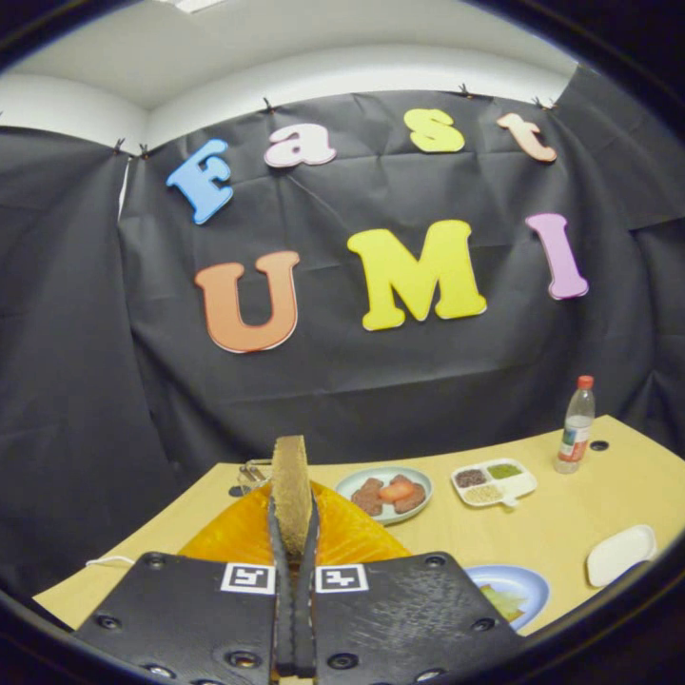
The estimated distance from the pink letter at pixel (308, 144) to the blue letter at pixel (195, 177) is 0.422 m.
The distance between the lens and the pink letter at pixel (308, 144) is 0.796 m.
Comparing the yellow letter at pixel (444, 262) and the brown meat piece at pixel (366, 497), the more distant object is the yellow letter.
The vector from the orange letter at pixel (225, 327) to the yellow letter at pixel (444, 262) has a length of 0.675 m.
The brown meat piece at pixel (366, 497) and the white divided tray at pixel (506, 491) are 0.285 m apart.
